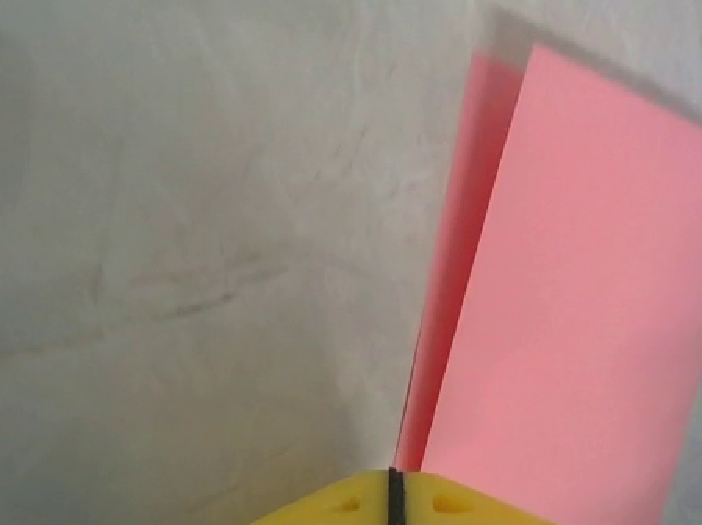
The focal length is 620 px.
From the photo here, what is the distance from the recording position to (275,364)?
0.087 metres

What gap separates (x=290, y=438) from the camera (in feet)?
0.295

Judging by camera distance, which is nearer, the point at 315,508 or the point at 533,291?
the point at 315,508

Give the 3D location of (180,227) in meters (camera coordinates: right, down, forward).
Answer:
(-0.020, -0.004, 0.076)

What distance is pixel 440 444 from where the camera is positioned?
10.9 centimetres

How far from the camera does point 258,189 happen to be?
0.265ft

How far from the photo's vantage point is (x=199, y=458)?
0.270ft

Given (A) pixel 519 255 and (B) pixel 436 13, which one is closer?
(B) pixel 436 13

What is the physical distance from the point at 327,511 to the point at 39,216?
1.87 inches

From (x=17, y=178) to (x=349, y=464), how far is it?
2.45 inches

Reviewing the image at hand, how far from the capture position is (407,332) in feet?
0.328

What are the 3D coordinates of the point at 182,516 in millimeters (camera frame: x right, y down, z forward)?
(-22, 34, 82)

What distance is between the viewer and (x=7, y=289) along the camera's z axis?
6.6 cm

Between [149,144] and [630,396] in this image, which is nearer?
[149,144]

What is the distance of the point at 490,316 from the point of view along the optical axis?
0.111 meters

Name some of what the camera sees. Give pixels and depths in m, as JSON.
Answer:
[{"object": "sheet", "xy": [590, 305], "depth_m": 0.130}]

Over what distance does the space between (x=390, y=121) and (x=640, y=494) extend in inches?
5.20
